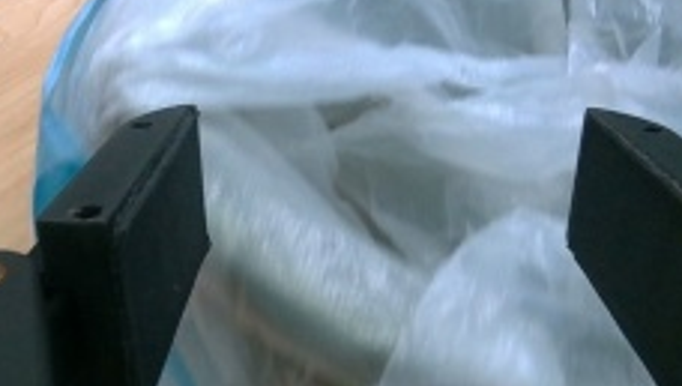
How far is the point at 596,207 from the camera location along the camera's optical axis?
104mm

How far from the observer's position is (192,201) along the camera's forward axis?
10.3 centimetres

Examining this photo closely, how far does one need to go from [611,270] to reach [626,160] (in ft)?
0.057

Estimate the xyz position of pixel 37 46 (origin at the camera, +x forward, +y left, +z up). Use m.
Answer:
(0.463, 0.217, 0.105)

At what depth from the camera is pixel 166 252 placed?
91mm

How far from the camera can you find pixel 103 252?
0.075 m

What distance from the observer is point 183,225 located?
0.323 ft

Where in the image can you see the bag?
[438, 85]

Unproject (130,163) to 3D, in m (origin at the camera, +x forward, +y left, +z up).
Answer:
(0.088, 0.028, 0.004)

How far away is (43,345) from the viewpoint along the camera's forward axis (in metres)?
0.065

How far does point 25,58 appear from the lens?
453 millimetres

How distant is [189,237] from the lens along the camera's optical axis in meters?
0.102
